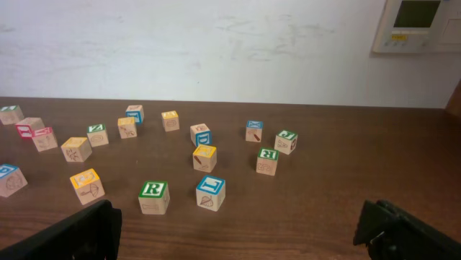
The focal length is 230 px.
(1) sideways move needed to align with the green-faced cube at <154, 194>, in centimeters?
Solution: My estimate is 9.5 centimeters left.
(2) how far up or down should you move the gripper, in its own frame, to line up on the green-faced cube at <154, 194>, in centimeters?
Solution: Move 12.7 centimeters down.
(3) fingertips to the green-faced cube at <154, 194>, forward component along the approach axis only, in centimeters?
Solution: Looks like 16.2 centimeters.
